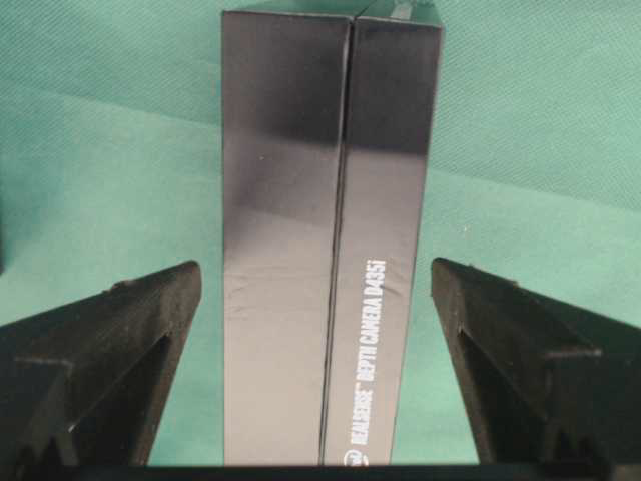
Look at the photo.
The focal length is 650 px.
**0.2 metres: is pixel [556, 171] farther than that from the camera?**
yes

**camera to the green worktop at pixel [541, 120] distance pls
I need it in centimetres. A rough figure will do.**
24 centimetres

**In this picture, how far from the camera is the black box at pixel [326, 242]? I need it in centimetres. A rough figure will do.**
17 centimetres

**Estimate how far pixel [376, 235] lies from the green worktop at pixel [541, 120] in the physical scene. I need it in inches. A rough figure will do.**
4 inches

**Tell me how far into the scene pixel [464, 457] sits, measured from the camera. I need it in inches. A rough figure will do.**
12 inches

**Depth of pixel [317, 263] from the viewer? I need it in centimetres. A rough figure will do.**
17 centimetres

